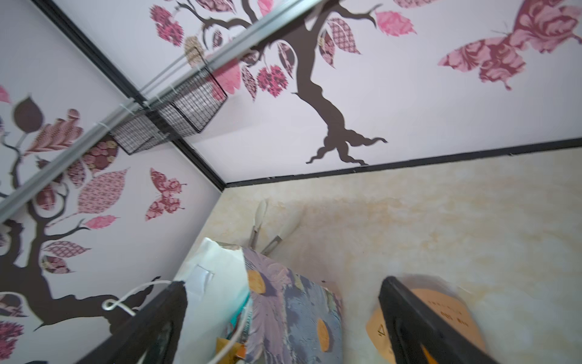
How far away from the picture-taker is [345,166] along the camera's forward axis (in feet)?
2.146

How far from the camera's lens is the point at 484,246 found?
348mm

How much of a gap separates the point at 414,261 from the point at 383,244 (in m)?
0.061

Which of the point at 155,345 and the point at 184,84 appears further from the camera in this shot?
the point at 184,84

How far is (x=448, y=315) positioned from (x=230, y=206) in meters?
0.685

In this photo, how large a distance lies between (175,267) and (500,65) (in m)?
1.039

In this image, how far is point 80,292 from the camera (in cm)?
56.4

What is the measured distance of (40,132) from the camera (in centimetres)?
53.1

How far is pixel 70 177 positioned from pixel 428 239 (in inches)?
35.39

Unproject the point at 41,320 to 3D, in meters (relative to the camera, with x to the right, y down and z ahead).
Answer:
(-0.596, 0.344, 0.504)

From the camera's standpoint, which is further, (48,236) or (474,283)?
(48,236)

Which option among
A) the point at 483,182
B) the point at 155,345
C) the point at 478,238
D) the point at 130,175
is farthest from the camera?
the point at 130,175

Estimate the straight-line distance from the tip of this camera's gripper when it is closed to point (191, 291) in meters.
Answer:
0.305

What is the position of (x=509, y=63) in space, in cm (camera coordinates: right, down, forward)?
(41.2, -18.5, 37.0)

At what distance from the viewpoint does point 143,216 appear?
0.705m

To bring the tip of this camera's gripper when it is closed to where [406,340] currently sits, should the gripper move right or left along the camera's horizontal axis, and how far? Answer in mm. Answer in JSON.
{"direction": "right", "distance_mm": 49}

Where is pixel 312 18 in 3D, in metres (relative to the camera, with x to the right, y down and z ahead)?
(0.060, -0.292, 0.412)

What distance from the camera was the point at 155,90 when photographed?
675 mm

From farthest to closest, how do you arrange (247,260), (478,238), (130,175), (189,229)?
(189,229)
(130,175)
(478,238)
(247,260)

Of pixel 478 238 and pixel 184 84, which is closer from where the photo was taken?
pixel 478 238

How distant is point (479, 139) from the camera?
18.41 inches

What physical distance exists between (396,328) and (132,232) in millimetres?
812

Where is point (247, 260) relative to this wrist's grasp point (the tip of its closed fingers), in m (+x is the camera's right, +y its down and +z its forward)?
(-0.041, 0.048, 0.152)

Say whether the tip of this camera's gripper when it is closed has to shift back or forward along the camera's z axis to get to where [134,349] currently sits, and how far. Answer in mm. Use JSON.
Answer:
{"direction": "back", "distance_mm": 31}

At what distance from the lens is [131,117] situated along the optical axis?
2.224 ft

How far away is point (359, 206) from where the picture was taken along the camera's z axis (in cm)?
51.8

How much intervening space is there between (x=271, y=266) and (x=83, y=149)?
64.4 cm
